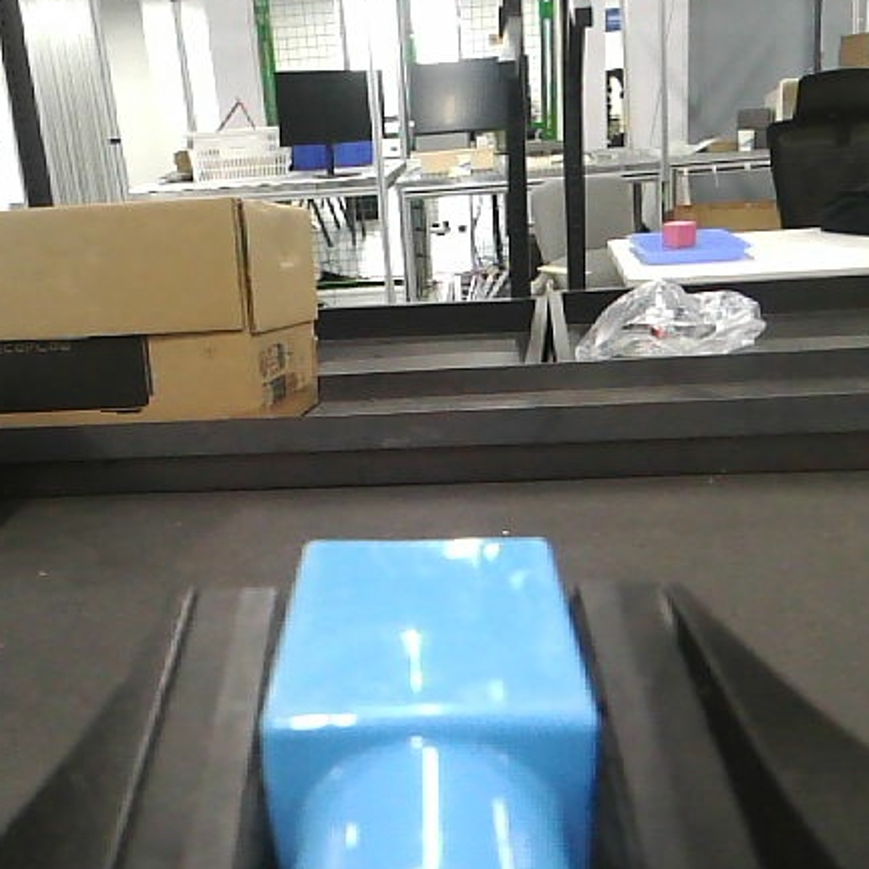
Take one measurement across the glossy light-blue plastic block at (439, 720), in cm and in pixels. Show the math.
Real size ≈ 2.8 cm
Opposite edges: (262, 720), (600, 720)
Size in the image = 600 - 262 = 338 px
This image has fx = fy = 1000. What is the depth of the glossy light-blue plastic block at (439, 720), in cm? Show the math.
Depth = focal length * real size / size in the image = 1000 * 2.8 / 338 = 8.3 cm
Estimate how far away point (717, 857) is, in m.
0.073
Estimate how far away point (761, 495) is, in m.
0.884
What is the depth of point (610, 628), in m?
0.097
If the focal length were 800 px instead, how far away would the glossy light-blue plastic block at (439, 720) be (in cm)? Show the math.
Depth = focal length * real size / size in the image = 800 * 2.8 / 338 = 6.6 cm
